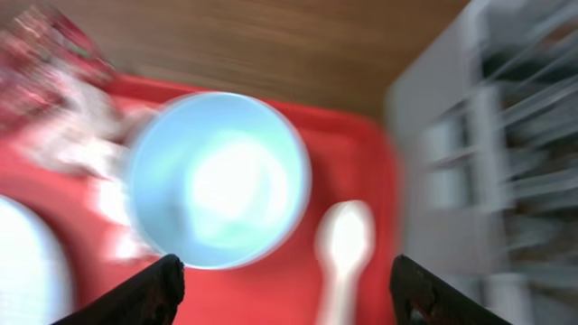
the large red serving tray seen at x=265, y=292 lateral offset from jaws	left: 1.6 cm
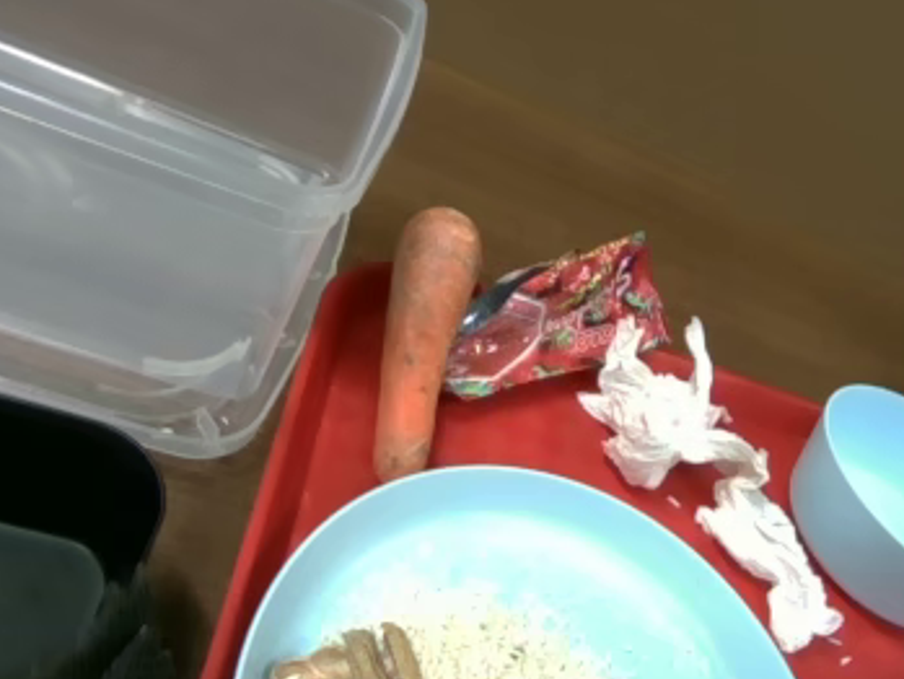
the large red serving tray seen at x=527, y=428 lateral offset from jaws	left: 1.8 cm
